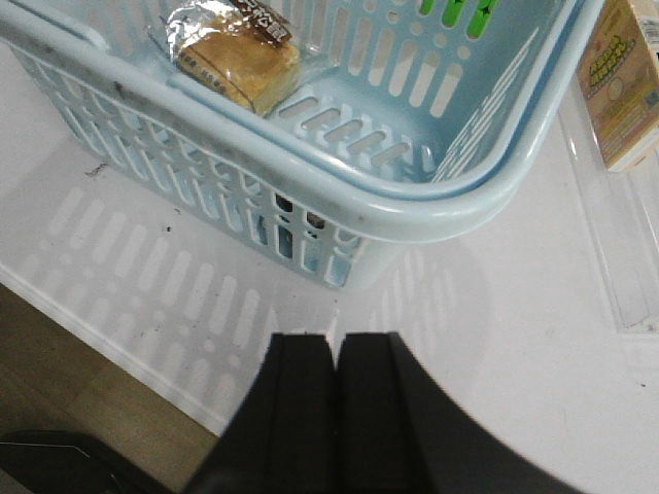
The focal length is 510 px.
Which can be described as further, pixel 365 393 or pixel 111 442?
pixel 111 442

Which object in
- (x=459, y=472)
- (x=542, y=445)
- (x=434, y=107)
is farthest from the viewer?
(x=434, y=107)

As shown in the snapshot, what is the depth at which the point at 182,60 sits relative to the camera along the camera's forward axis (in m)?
0.377

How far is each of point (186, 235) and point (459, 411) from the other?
31.8 cm

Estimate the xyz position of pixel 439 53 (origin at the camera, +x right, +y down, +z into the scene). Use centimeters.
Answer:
(8.1, -13.0, 36.5)

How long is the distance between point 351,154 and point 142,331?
20.6 cm

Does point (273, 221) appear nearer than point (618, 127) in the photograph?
Yes

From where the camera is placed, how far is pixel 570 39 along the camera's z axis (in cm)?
23.9

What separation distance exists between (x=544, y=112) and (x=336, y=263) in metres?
0.148

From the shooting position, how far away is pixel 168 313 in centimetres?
34.8

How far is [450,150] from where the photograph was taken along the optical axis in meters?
0.373

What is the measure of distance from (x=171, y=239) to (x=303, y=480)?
32.1 centimetres

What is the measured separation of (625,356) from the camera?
371 mm

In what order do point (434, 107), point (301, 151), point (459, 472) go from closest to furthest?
point (459, 472), point (301, 151), point (434, 107)

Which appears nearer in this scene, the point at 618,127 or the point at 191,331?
the point at 191,331

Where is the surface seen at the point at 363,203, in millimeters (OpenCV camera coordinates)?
(14, -12, 185)

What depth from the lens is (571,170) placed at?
1.437 ft

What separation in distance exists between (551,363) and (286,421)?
331mm

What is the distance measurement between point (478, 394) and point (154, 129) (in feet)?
0.878

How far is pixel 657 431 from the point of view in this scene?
0.350m

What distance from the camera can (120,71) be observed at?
19.8 centimetres

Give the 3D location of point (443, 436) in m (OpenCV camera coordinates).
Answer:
(0.017, 0.030, 0.075)

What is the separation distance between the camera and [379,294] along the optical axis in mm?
370
